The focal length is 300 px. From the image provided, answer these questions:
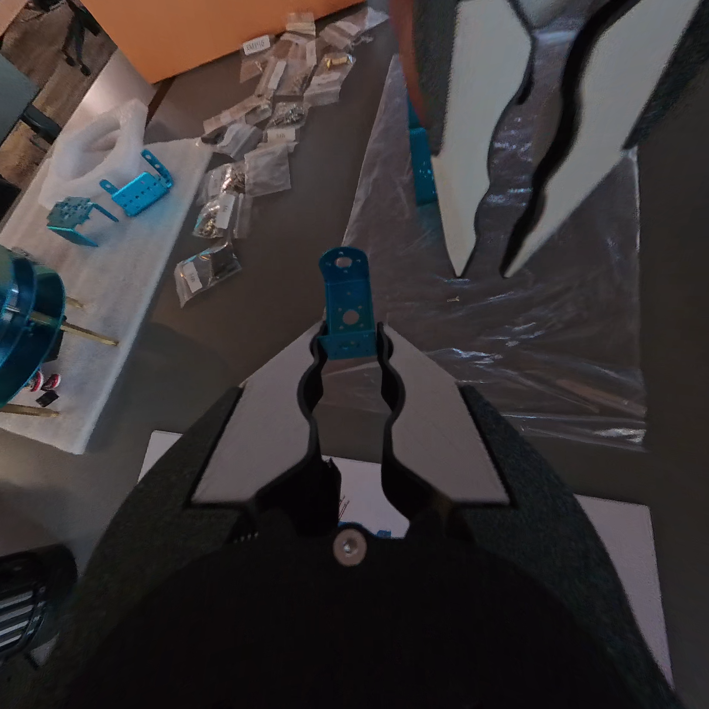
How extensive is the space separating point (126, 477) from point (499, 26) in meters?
0.30

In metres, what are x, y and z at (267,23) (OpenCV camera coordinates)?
(-0.093, -0.355, 0.319)

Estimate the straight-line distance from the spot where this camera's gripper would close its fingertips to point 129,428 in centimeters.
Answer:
19.4

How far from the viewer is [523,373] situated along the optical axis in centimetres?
16.0

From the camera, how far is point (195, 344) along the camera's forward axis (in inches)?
9.02

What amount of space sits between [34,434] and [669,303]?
437mm

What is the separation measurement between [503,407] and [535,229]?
3.46 inches

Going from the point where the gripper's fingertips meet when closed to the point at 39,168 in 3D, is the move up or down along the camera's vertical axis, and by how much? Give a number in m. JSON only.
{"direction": "up", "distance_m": 0.226}

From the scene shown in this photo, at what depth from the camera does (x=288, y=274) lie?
225mm

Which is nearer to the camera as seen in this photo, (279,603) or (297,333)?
(279,603)

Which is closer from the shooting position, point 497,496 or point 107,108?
point 497,496

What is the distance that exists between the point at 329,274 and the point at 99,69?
3.62 metres

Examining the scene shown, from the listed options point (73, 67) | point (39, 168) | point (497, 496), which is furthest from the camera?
point (73, 67)

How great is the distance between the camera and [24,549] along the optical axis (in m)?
0.21

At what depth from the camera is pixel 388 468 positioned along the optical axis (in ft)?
0.24

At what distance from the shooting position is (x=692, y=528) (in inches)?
4.89

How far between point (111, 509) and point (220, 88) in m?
0.42

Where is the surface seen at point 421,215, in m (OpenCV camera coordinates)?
(0.047, -0.097, 0.208)

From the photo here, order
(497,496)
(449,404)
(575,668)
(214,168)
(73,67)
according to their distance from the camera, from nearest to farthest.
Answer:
1. (575,668)
2. (497,496)
3. (449,404)
4. (214,168)
5. (73,67)

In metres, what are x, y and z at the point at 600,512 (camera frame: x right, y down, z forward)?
(0.111, 0.071, 0.134)

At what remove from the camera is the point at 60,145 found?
0.35 m

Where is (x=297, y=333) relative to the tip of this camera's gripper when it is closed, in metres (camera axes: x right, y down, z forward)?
(-0.040, 0.000, 0.054)

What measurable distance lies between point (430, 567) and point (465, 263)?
0.14m

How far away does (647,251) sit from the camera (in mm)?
162

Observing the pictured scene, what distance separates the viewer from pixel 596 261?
167mm

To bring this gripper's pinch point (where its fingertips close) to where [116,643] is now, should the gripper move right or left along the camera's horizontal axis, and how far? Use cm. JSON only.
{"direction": "left", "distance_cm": 3.3}

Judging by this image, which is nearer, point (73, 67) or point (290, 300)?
point (290, 300)
